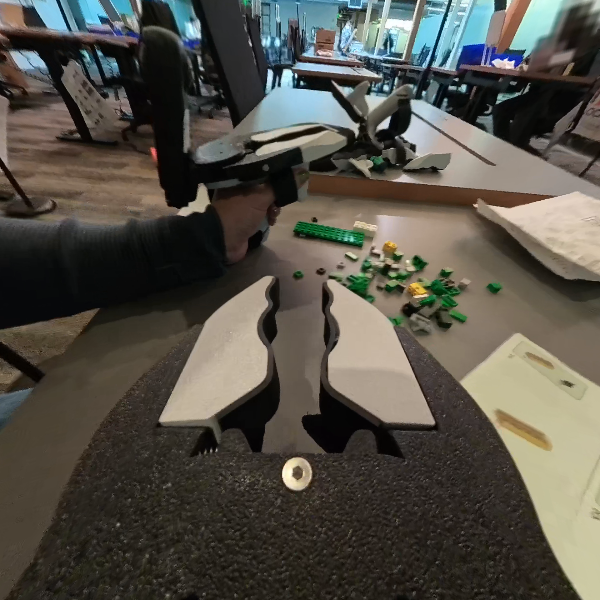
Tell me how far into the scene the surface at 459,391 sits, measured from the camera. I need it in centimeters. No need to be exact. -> I'd estimate 7 centimeters.
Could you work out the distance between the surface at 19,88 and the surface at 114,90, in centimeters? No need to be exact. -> 195 centimeters
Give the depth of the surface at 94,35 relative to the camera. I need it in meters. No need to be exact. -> It's 2.33 meters away.
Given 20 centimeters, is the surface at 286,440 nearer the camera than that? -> Yes
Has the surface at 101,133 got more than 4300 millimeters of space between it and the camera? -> No
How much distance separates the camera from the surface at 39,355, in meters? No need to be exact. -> It's 0.90 meters away.
